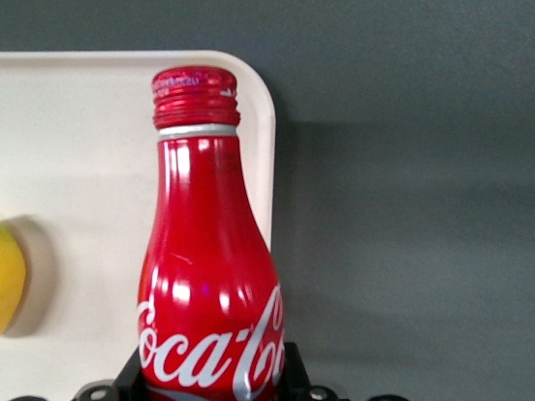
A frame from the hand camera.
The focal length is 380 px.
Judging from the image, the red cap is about 1.0 inches long.
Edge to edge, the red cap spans 0.7 inches.
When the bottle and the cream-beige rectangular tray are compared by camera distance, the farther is the cream-beige rectangular tray.
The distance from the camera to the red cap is 4.3 inches.
